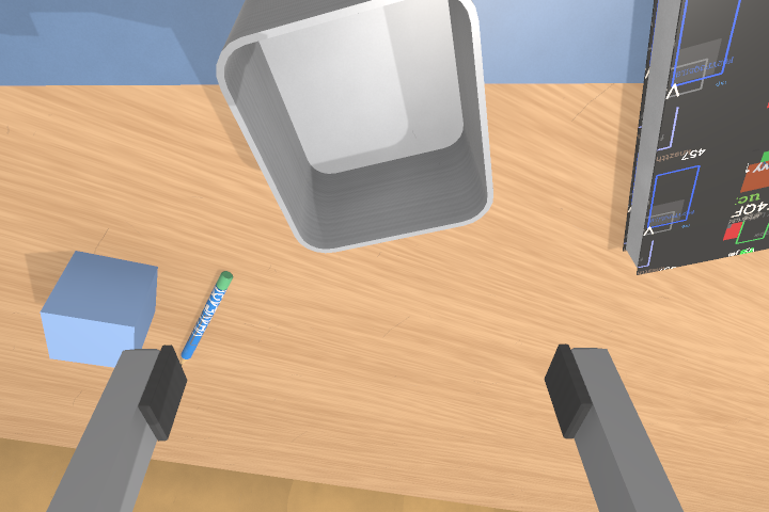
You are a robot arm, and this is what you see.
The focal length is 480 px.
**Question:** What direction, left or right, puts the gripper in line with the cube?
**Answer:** Left.

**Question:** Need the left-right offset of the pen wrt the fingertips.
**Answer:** 115mm to the left.

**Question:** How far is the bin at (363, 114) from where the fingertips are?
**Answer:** About 165mm.

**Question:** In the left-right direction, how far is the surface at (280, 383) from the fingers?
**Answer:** 79mm to the left.

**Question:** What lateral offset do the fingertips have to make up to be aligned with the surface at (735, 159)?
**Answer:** 185mm to the right.

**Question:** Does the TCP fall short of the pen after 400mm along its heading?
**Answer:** No.

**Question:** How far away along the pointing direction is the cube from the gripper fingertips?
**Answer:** About 130mm.

